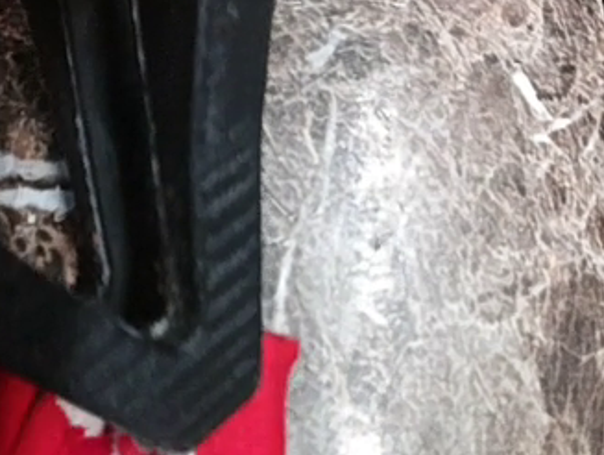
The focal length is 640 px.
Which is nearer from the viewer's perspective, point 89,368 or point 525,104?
point 89,368

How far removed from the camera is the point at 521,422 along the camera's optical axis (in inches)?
4.26

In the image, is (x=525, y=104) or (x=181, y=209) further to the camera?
(x=525, y=104)

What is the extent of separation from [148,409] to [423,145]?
0.07 m

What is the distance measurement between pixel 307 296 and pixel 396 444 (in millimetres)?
29

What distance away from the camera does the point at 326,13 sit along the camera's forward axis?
0.12 meters

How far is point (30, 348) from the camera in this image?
5.7 cm

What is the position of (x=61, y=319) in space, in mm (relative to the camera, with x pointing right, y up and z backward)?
(-24, -9, -59)

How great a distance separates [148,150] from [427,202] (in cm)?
6.2

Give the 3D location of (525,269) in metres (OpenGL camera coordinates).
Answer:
(0.042, -0.007, -0.115)

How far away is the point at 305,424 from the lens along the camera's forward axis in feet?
0.33

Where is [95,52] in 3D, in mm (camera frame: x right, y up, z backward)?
(-22, 19, -65)

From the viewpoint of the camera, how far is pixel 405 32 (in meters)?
0.12

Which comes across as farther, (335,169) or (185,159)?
(335,169)

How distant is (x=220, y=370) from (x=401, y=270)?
0.04m

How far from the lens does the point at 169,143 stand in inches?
2.49

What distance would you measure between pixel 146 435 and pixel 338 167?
0.194 ft

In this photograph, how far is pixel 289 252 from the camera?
0.345 feet

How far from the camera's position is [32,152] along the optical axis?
9.9 centimetres

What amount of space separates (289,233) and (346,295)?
14 mm

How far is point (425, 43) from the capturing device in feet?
0.40
